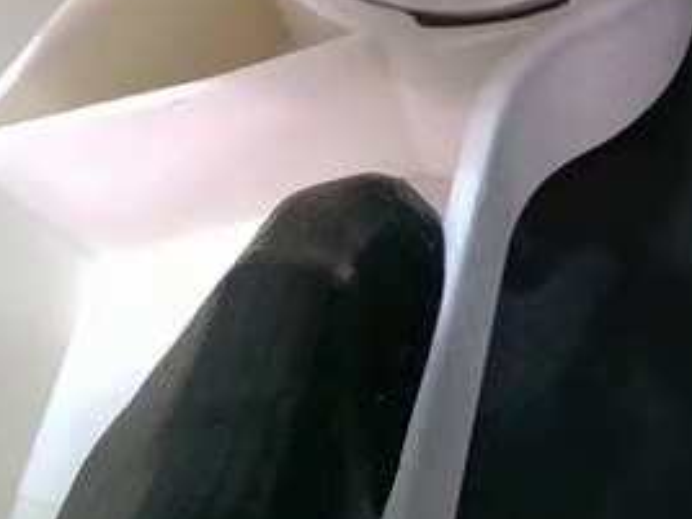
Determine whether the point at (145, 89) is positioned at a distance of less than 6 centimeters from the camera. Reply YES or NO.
NO.

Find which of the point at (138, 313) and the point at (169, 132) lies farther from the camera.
point at (138, 313)

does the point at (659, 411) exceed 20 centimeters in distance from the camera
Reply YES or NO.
NO.

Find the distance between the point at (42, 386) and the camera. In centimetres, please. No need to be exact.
15

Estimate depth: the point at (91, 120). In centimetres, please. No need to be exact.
13

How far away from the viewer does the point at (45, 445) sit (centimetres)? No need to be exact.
15

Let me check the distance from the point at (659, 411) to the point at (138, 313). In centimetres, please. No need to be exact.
8

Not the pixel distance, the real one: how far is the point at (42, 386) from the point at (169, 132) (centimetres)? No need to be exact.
4

